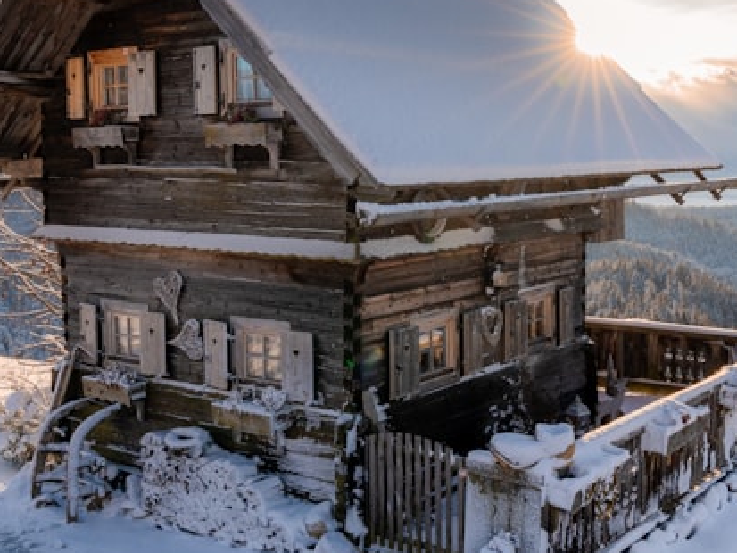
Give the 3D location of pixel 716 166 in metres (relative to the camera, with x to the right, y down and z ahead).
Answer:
(6.36, -2.01, 16.33)

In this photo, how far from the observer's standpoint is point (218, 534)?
43.1 ft

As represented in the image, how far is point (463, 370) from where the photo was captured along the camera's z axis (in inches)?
547

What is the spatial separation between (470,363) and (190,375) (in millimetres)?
4027

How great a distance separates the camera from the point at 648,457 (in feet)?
38.2

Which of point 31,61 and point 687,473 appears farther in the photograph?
point 31,61

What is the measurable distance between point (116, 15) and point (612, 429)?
9.14m

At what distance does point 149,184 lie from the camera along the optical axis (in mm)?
14245

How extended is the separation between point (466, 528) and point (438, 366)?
3.21 meters

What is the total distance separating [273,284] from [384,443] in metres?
2.76

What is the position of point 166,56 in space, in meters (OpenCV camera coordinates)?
(-2.69, -3.07, 13.77)

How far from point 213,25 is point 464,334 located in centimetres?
548

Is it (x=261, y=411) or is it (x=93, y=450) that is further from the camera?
(x=93, y=450)

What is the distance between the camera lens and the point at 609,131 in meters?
15.3

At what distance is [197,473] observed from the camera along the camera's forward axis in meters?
13.4

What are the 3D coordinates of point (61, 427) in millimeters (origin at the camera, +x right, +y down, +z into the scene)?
(-4589, 2316, 15888)

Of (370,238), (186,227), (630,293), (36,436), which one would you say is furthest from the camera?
(630,293)

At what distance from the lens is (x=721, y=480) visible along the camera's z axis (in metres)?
13.5

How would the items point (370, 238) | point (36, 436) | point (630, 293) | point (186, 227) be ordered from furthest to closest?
point (630, 293) → point (36, 436) → point (186, 227) → point (370, 238)

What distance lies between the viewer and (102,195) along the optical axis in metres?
15.0

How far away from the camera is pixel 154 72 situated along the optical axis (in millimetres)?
13835

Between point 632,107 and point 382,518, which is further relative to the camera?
point 632,107

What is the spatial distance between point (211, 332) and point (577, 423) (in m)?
6.58
